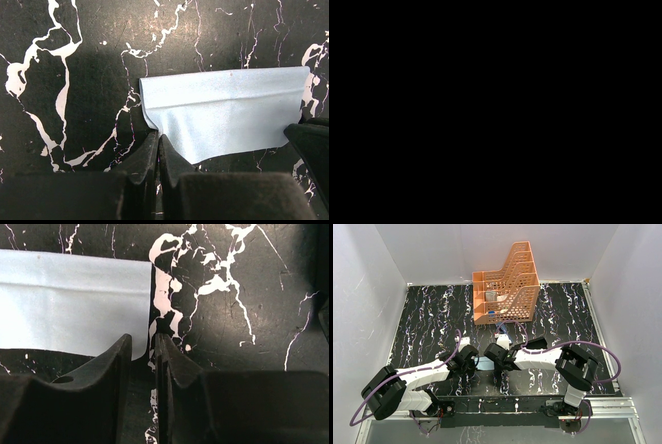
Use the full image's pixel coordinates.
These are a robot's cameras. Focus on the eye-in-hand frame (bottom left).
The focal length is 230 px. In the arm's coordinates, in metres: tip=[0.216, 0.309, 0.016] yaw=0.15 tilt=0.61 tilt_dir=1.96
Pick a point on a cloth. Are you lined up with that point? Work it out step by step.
Cloth: pixel (63, 305)
Where the gripper would land if lowered straight down: (144, 335)
Gap right in the picture ~ -0.055 m
Gap up in the picture ~ 0.019 m
Picture right, in the arm's axes = (cos(yaw), sin(yaw)) = (cos(0.15), sin(0.15)) = (0.989, 0.149)
Picture up, in the arm's axes = (-sin(yaw), cos(yaw)) = (-0.149, 0.989)
Move = gap right * picture right + gap up * picture up = -0.055 * (0.989, 0.149) + 0.019 * (-0.149, 0.989) = (-0.057, 0.011) m
New position = tip + move = (0.216, 0.309) + (-0.057, 0.011) = (0.159, 0.320) m
Distance to move = sqrt((-0.057)**2 + 0.011**2) = 0.058 m
Lined up (within 0.02 m)? 0.058 >= 0.02, so no
